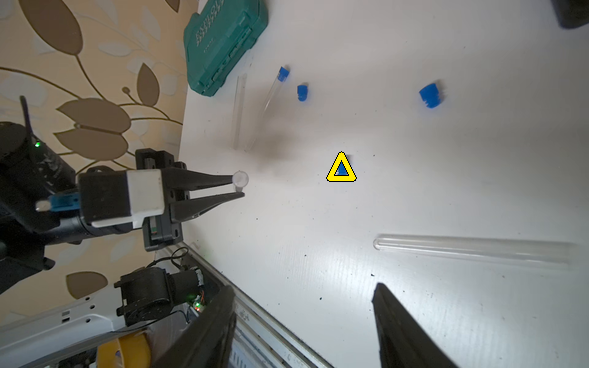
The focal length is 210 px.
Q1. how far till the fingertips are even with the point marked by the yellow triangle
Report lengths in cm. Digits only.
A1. 19.5

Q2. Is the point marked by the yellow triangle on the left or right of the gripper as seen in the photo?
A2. right

